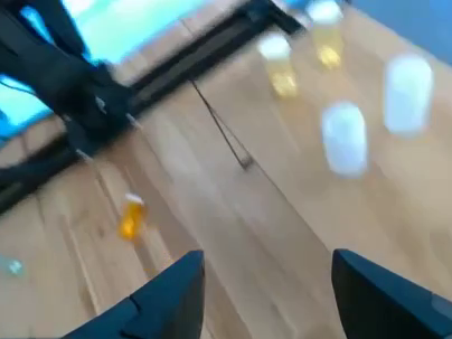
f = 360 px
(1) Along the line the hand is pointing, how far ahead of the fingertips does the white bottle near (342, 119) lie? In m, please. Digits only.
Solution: 0.182
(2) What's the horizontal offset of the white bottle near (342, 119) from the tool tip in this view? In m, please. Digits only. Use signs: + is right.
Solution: 0.067
